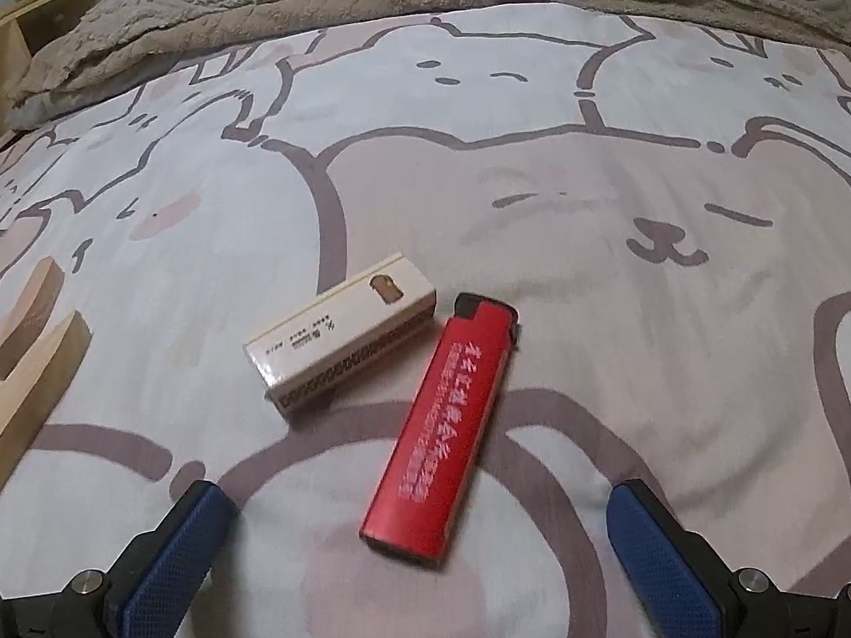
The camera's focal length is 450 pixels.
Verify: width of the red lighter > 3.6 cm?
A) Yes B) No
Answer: B) No
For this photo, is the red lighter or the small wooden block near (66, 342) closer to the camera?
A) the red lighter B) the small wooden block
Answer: A) the red lighter
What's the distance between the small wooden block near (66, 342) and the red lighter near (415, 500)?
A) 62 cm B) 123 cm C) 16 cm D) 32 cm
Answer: C) 16 cm
